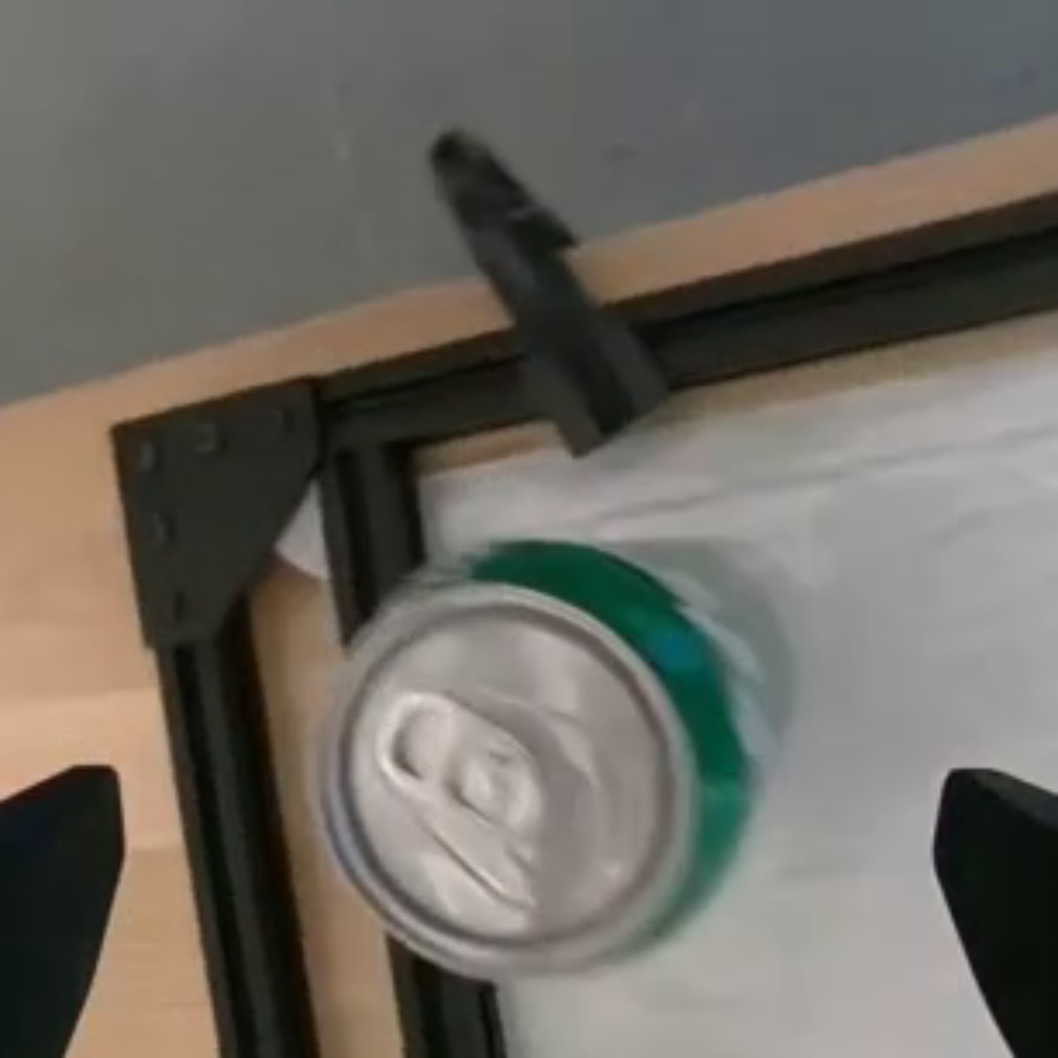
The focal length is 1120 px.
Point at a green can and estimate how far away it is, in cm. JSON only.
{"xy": [535, 766], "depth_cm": 14.0}
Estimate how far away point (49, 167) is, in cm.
124.7
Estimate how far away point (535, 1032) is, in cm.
27.8
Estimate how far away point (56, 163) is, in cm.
124.2
